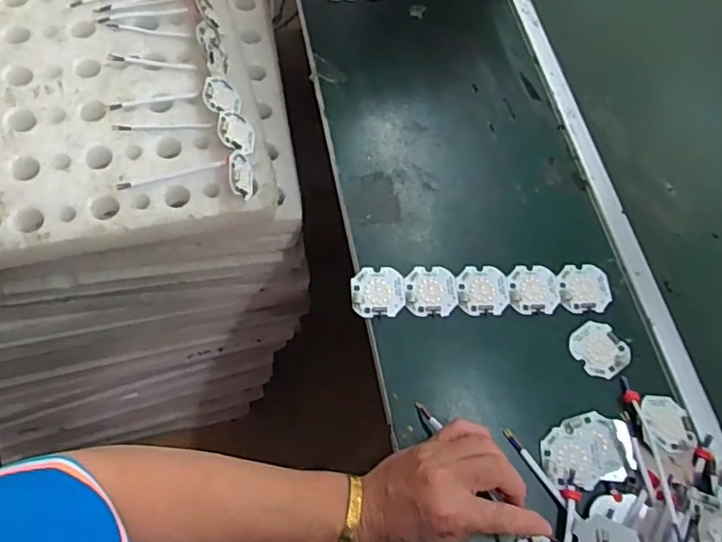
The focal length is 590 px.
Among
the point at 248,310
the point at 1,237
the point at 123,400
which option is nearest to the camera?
the point at 1,237

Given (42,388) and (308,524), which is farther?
(42,388)

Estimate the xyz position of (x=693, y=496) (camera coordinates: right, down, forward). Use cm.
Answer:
(26.3, 17.8, 46.5)

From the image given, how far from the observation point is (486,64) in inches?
25.68

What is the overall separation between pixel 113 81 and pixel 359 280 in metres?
0.368

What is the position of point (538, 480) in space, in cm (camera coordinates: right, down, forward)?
(14.3, 16.9, 47.3)

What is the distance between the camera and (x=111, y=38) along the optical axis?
2.211 ft

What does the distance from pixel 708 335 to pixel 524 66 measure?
38.6cm

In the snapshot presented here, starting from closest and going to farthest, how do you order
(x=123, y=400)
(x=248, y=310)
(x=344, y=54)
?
(x=344, y=54), (x=248, y=310), (x=123, y=400)

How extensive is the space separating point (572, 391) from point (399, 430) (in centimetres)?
15.4

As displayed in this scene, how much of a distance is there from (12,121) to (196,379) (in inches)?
21.49

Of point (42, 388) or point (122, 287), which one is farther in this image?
point (42, 388)

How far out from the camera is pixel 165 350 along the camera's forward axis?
2.970 ft

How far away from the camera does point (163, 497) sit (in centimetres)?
36.5

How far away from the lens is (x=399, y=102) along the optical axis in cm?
61.8

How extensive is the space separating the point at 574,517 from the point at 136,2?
0.715 metres

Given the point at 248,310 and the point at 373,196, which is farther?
the point at 248,310

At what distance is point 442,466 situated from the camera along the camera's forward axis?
0.410m

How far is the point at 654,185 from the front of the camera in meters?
0.593

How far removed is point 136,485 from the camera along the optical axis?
14.08 inches

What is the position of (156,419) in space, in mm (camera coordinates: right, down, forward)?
(-385, 278, 1103)

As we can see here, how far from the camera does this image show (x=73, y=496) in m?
0.309

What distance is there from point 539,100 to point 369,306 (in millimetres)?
318
